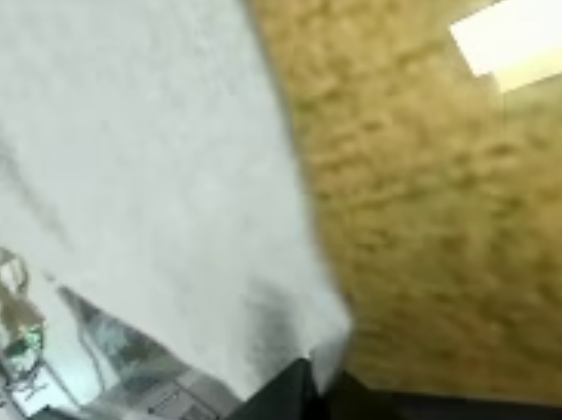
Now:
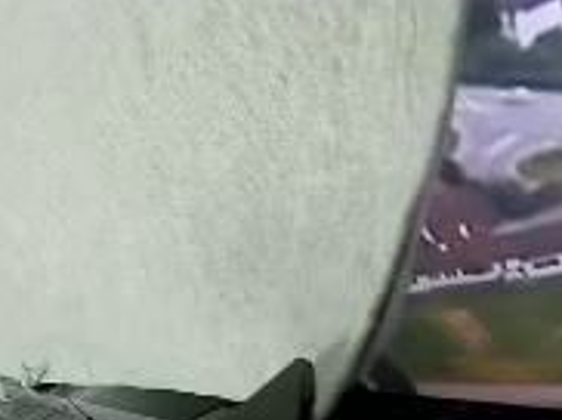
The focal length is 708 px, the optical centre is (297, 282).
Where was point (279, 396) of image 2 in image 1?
on the gripper
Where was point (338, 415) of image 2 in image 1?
on the gripper
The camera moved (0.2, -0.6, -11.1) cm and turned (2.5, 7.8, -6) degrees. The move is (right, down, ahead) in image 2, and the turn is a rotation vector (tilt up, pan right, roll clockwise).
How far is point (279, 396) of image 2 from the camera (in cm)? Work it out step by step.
In image 1: it moves with the camera, so can't triangulate
Estimated depth ≈ 13.9 cm
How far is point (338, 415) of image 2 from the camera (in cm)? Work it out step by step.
In image 1: it moves with the camera, so can't triangulate
Estimated depth ≈ 13.3 cm
